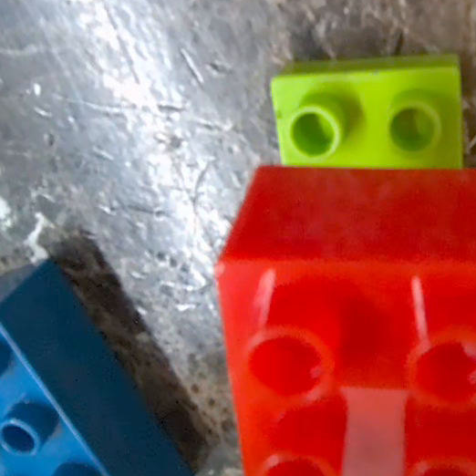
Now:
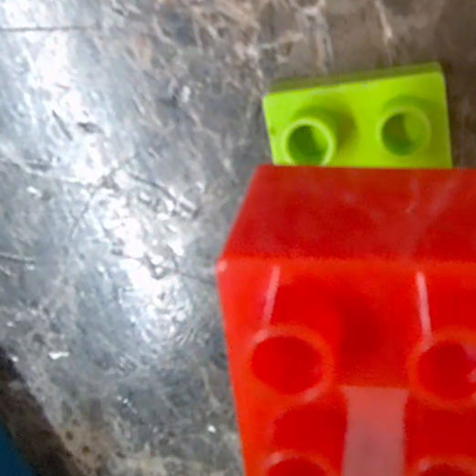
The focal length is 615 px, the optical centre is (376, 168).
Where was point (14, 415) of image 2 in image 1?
[141, 367]
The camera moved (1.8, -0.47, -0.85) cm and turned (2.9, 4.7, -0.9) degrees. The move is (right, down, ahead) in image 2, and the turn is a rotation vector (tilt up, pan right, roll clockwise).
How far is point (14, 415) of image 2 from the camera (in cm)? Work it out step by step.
In image 1: (141, 367)
Lens distortion: small, but non-square pixels can throw off triangulation
Depth: about 14.4 cm
